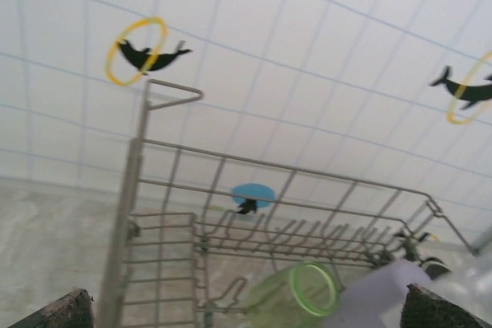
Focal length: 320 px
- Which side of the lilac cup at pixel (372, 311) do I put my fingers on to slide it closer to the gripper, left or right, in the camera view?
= right
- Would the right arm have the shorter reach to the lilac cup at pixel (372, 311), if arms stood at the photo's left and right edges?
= yes
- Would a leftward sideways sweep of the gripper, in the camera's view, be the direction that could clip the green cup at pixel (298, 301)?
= no
